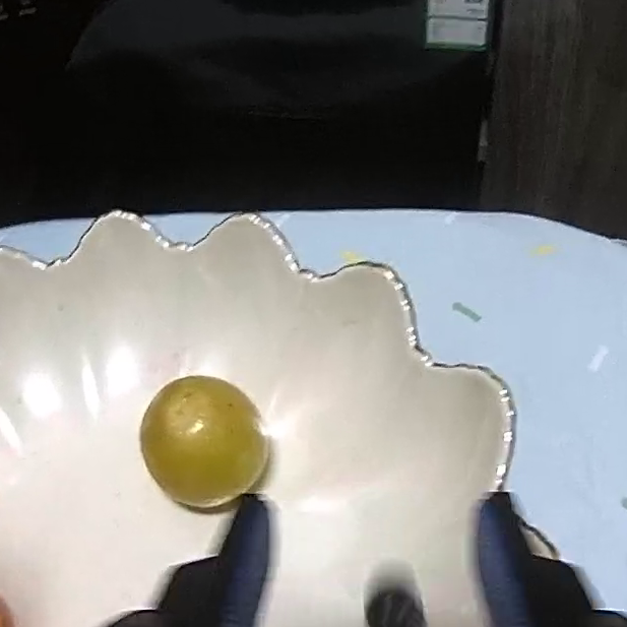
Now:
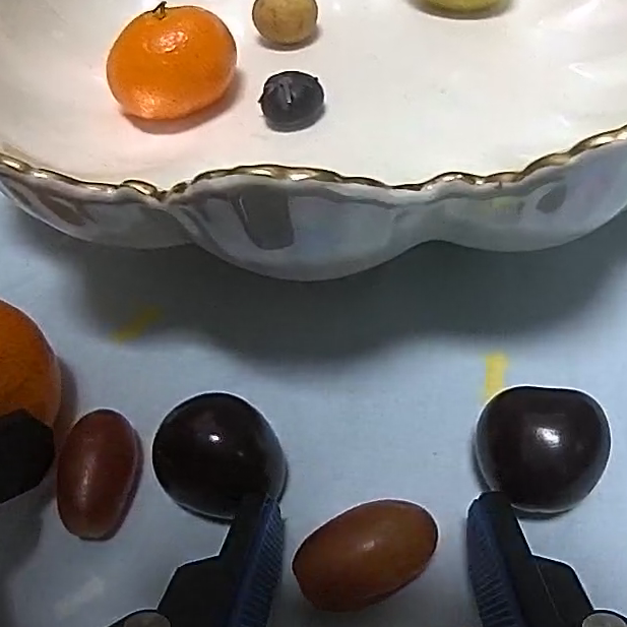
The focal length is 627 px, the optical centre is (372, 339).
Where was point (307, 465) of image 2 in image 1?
out of view
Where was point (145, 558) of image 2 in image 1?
out of view
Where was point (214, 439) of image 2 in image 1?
out of view
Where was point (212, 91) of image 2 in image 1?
out of view
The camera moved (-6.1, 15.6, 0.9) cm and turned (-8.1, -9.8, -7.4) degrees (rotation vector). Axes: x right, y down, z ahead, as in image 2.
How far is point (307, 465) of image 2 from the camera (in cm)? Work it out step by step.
In image 1: out of view, so can't triangulate
Estimated depth ≈ 13.7 cm
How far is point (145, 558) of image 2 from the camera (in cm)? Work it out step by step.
In image 1: out of view, so can't triangulate
Estimated depth ≈ 12.5 cm
